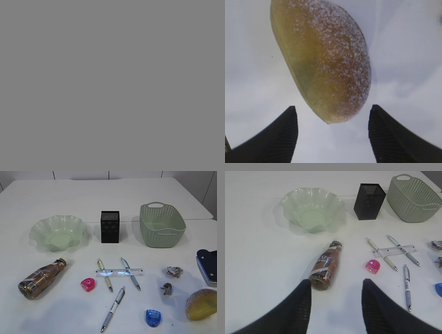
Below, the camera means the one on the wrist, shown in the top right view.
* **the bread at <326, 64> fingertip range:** 3.6 cm
